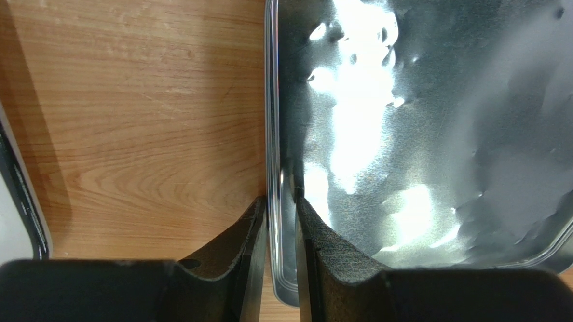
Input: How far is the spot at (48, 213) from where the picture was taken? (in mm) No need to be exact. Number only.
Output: 142
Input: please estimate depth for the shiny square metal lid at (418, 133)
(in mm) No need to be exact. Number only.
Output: 136
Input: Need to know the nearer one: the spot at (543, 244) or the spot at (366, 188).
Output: spot at (366, 188)
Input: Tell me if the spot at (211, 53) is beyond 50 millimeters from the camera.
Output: yes
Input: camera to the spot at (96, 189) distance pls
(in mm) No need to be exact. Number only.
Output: 137
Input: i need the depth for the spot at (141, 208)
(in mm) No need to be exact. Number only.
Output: 146
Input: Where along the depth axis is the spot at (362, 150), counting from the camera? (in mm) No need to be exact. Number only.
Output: 138
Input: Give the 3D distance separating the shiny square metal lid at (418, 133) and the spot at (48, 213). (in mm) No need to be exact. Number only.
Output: 171
